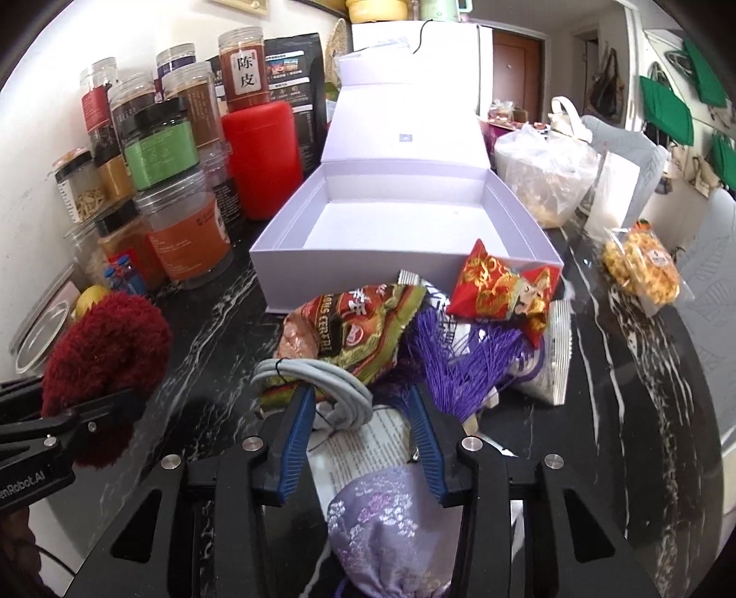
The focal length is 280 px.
How far away from the viewer does pixel (412, 236) sit? Give it in cm.

28.5

What's the range from the camera to pixel (521, 422)? Give it in cm.

14.2

Which object, pixel (420, 179) or pixel (307, 323), has more distance to the camera?

pixel (420, 179)

